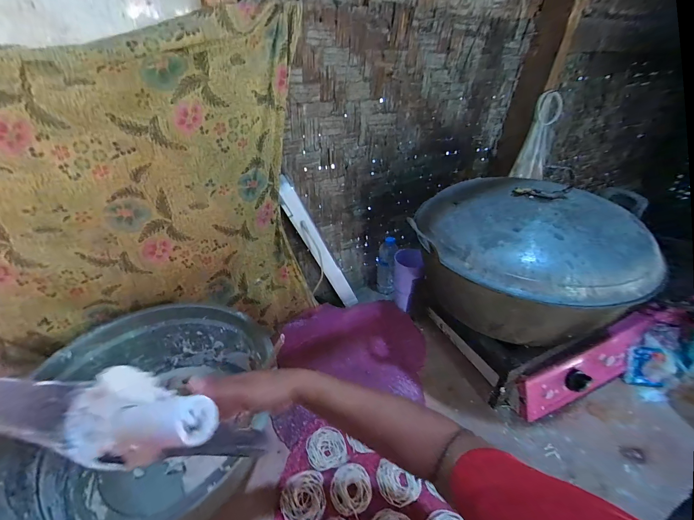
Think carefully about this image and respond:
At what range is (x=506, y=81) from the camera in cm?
94.4

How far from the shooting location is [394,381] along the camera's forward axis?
0.72 meters

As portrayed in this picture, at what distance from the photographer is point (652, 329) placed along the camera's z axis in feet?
2.31

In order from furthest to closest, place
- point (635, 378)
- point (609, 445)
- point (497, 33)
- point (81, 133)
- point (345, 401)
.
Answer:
point (497, 33)
point (635, 378)
point (609, 445)
point (81, 133)
point (345, 401)

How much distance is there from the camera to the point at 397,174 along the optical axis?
0.96 metres

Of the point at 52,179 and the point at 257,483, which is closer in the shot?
the point at 52,179

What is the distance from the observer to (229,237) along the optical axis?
2.241 ft

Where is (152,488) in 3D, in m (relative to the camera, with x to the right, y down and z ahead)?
(-0.330, 0.388, 0.523)

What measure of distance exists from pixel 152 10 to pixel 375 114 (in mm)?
502

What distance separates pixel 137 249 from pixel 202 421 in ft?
1.67

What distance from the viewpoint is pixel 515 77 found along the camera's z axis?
946 mm

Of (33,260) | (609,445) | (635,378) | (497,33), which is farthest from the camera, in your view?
(497,33)

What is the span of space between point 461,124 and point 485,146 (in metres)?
0.14

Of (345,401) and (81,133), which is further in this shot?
(81,133)

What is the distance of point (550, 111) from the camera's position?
3.035 feet

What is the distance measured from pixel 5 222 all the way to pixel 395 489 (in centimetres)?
78.6

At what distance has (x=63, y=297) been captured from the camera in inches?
23.21

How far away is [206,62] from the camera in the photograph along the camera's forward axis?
500 mm

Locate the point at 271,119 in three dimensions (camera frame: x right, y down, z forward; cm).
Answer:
(-15.4, -28.7, 63.2)

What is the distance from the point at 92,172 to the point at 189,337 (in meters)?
0.39

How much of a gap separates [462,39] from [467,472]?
0.95 m

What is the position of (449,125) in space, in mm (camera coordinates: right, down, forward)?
(310, -409, 937)

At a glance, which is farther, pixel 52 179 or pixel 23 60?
pixel 52 179
